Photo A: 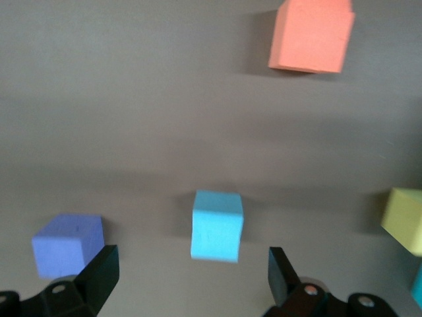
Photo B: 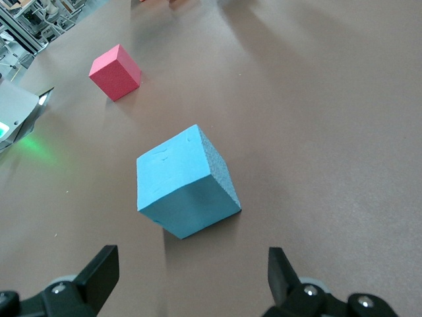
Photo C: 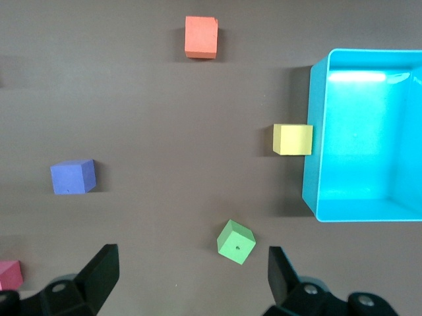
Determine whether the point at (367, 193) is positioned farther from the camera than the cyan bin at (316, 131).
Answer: Yes
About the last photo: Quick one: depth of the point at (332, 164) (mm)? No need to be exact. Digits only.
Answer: 581
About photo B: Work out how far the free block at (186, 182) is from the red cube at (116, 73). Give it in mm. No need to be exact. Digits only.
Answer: 329
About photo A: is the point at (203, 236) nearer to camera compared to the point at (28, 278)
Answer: Yes
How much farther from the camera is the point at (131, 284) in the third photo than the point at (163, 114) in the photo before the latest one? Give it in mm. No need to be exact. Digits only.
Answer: 254
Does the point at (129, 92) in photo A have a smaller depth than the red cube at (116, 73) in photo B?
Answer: Yes
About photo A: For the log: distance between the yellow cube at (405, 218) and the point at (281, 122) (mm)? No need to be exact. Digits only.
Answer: 196
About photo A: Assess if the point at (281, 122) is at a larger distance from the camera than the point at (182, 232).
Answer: No
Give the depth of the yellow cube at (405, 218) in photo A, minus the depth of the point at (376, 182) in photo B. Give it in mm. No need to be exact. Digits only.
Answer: 131
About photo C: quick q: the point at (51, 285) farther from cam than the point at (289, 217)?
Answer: No
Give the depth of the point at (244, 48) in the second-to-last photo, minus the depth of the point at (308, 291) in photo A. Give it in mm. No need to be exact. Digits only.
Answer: 272
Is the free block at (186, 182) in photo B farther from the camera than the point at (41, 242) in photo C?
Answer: No
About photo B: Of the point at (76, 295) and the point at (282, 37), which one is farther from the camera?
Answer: point at (282, 37)
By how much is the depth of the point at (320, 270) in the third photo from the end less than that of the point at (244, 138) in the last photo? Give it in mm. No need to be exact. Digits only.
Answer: 182
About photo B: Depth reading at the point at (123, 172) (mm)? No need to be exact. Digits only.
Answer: 330
